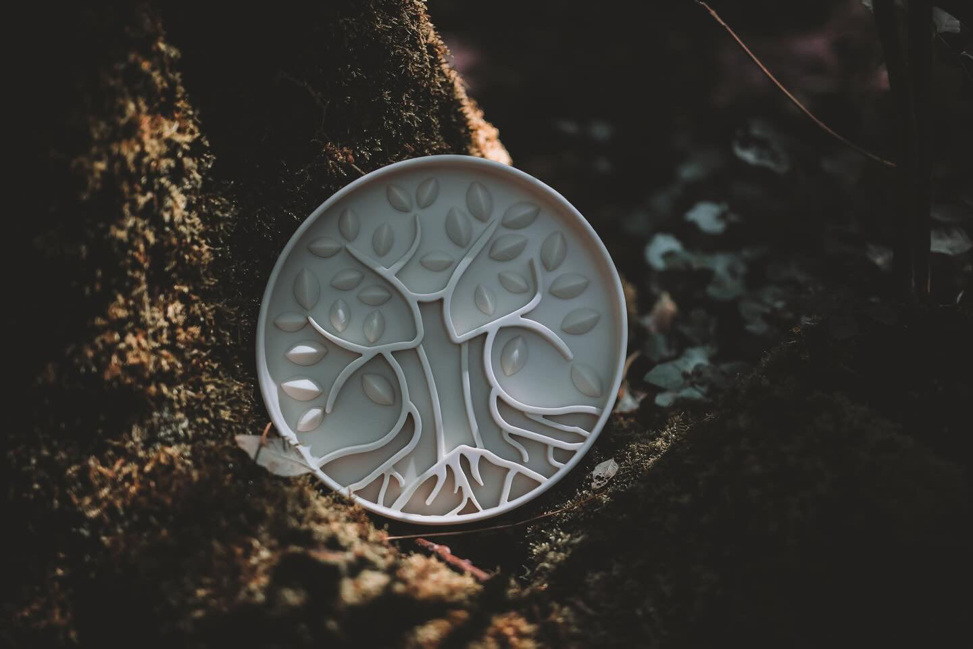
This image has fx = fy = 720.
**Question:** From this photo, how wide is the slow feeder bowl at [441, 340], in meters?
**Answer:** Best guess: 0.190 m.

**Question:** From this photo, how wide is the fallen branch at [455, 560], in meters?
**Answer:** Best guess: 0.005 m.

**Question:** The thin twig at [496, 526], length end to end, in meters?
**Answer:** 0.110 m.

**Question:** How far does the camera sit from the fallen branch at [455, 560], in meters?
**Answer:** That's 0.352 m.

